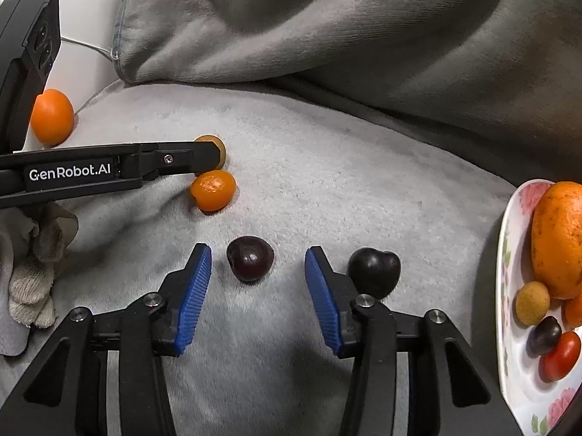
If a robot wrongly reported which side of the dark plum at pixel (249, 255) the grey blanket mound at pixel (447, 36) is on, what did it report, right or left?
Left

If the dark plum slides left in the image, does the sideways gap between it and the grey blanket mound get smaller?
No

